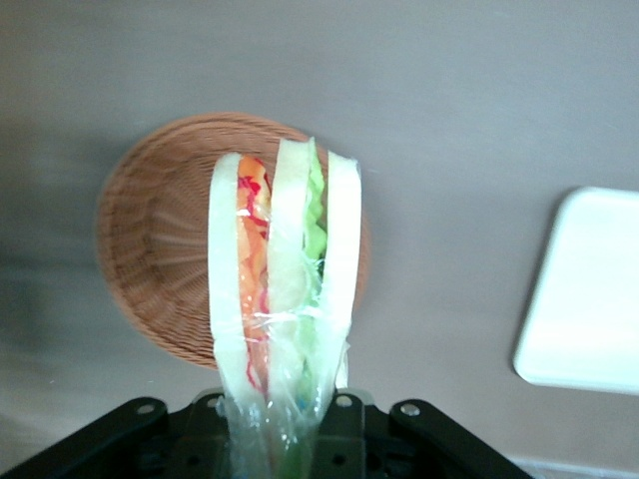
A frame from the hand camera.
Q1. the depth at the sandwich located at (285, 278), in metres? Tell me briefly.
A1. The distance from the camera to the sandwich located at (285, 278) is 0.123 m.

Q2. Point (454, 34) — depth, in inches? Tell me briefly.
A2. From the viewpoint of this photo, point (454, 34) is 15.9 in away.

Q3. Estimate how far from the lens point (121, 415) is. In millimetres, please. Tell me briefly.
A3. The distance between the lens and point (121, 415) is 107 mm.

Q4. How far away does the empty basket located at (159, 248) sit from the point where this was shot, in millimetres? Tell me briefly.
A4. Along the camera's viewing axis, the empty basket located at (159, 248) is 461 mm out.

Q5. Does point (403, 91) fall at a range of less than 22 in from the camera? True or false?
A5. True.

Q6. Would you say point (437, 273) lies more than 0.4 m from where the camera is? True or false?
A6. True.

